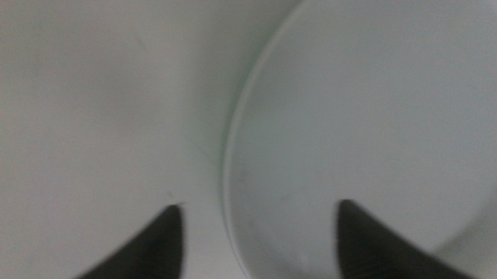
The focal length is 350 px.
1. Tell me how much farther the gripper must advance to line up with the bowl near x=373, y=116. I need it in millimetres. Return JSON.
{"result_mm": 66}
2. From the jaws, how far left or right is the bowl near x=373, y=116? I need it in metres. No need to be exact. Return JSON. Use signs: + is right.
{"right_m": 0.06}
